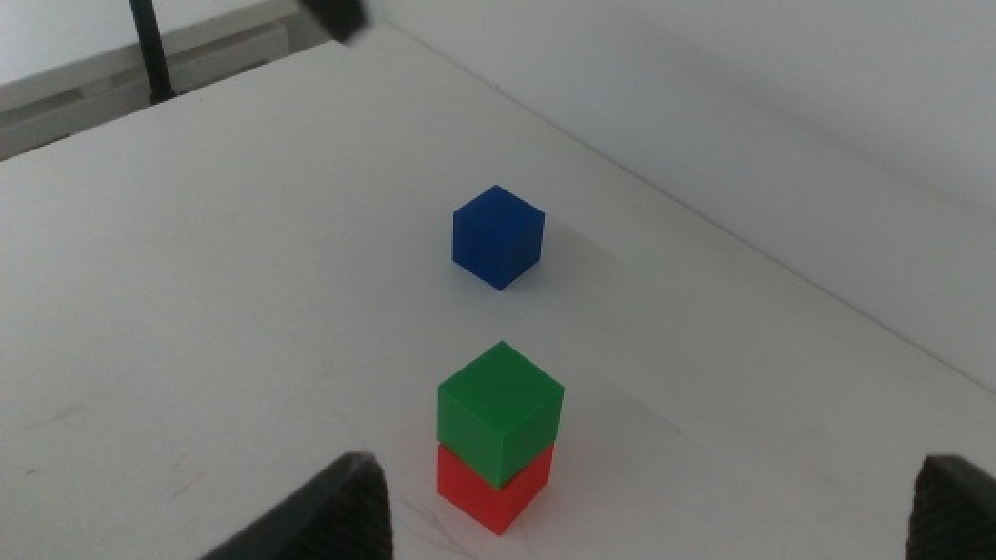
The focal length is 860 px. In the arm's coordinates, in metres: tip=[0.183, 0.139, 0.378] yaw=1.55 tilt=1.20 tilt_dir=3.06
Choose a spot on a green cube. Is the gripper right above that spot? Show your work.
Green cube: pixel (501, 397)
Going straight down, the gripper lands: below the picture
Offset right in the picture ~ -0.026 m
Offset up in the picture ~ 0.240 m
Picture right, in the arm's axes = (cos(yaw), sin(yaw)) = (cos(1.55), sin(1.55)) = (0.021, 1.000)
Picture up, in the arm's axes = (-sin(yaw), cos(yaw)) = (-1.000, 0.021)
Move = offset right * picture right + offset up * picture up = -0.026 * (0.021, 1.000) + 0.240 * (-1.000, 0.021) = (-0.241, -0.021) m
Target = tip + move = (0.183, 0.139) + (-0.241, -0.021) = (-0.058, 0.118) m
Distance to move = sqrt((-0.241)**2 + (-0.021)**2) = 0.242 m
Lined up (within 0.02 m)? 0.242 >= 0.02, so no
